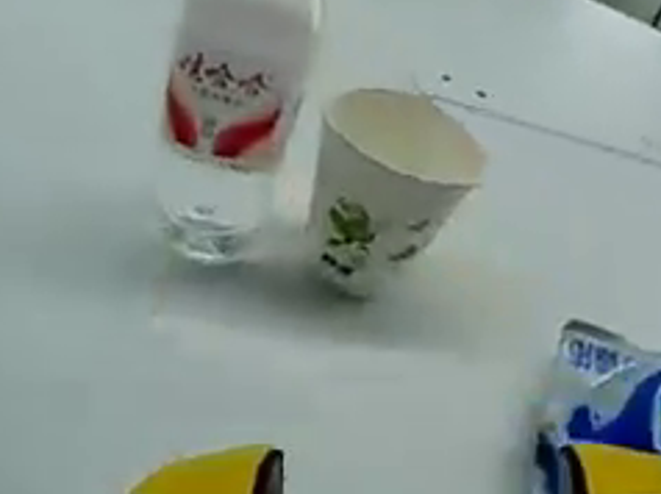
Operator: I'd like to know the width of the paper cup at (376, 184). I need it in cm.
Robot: ~5.9 centimeters.
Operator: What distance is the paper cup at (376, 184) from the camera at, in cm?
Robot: ~22.9 centimeters.
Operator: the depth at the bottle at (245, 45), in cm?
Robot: ~18.8 centimeters.
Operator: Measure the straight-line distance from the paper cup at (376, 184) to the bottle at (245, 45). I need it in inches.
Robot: ~2.9 inches.
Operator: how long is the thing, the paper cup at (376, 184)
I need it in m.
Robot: ~0.090 meters.
